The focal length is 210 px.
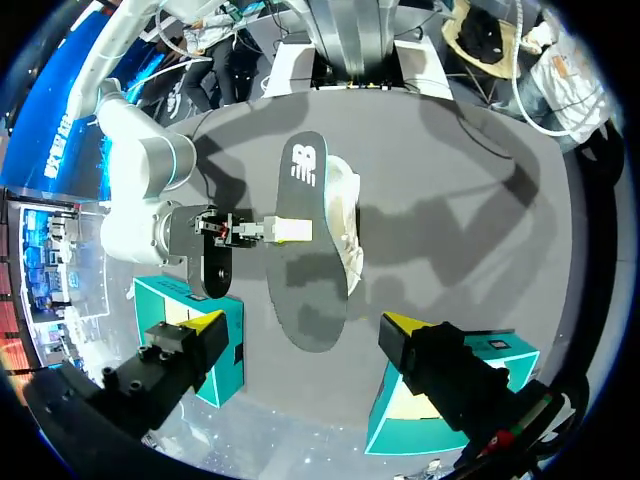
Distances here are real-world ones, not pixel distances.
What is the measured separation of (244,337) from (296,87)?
0.97 metres

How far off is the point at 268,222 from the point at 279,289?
7.6 cm

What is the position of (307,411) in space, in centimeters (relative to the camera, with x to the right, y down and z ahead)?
(-1.5, 50.7, 47.1)

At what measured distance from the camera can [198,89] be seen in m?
1.24

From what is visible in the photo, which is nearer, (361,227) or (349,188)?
(349,188)

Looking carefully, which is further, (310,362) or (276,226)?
(310,362)

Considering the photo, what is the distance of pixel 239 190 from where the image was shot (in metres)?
0.55

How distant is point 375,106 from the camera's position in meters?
0.46

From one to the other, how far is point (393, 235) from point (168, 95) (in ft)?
10.37

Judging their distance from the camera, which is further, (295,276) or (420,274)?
(420,274)

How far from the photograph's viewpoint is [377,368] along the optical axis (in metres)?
0.43

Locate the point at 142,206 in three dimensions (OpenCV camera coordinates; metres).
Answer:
(-0.257, -0.049, 0.240)

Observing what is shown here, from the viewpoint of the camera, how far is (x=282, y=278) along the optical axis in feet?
0.76

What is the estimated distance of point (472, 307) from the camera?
38.0 cm

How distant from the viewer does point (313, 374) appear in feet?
1.55

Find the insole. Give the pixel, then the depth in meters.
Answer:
(301, 260), 0.229 meters

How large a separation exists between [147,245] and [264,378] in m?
0.50

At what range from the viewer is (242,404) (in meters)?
0.53
